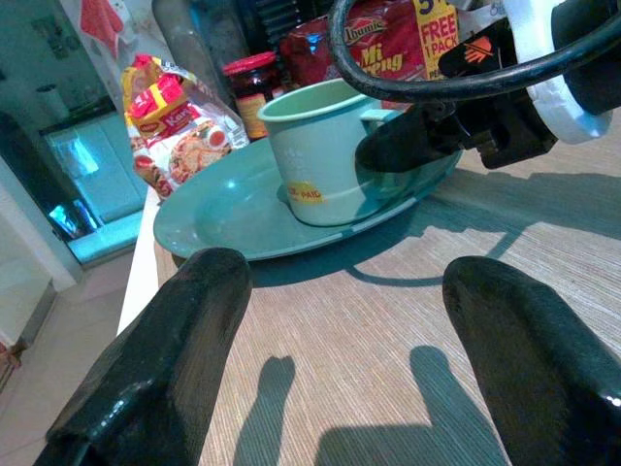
Looking at this photo, what's the depth of point (168, 213)? No need to be exact.
=> around 300mm
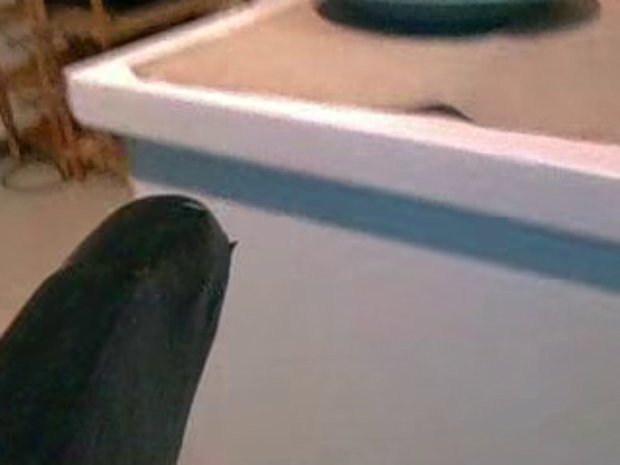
Looking at this photo, what's the depth of point (537, 299)? No need to be exact.
=> around 393mm
